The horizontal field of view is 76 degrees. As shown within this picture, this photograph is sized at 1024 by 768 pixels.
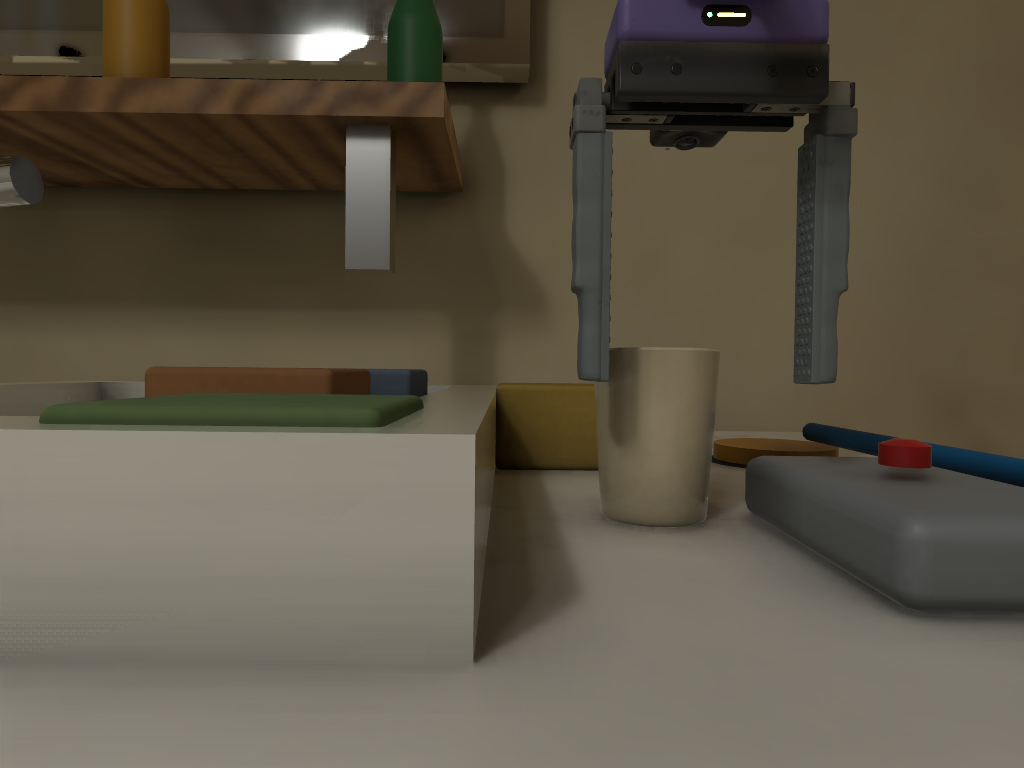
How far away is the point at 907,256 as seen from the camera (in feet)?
2.738

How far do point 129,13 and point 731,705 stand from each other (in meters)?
0.731

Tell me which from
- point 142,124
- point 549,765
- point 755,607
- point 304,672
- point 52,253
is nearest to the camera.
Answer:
point 549,765

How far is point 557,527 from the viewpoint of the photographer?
0.292 meters

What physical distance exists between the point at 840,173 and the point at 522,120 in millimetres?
631

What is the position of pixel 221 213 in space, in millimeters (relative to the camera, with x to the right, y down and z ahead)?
(-368, -216, 826)

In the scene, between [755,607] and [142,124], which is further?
[142,124]

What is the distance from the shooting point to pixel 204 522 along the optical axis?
15.4 centimetres

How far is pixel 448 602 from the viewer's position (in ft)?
0.507

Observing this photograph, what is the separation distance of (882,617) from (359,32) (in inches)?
31.63

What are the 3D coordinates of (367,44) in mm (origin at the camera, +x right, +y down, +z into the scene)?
(-169, -398, 764)

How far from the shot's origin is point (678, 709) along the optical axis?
0.136 metres

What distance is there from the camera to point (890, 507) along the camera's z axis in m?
0.202

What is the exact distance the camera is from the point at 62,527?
153 millimetres

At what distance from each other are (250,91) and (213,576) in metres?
0.533

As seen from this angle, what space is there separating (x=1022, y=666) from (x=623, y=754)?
11.0 cm

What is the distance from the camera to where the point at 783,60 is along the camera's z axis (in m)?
0.248

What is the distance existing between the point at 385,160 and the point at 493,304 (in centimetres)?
27.8

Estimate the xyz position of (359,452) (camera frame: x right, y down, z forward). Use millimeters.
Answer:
(-36, 16, 154)

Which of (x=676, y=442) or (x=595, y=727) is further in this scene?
(x=676, y=442)

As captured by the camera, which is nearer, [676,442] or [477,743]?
[477,743]

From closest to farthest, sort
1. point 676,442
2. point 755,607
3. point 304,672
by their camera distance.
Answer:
1. point 304,672
2. point 755,607
3. point 676,442

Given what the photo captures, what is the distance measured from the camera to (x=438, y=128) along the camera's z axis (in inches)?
23.42
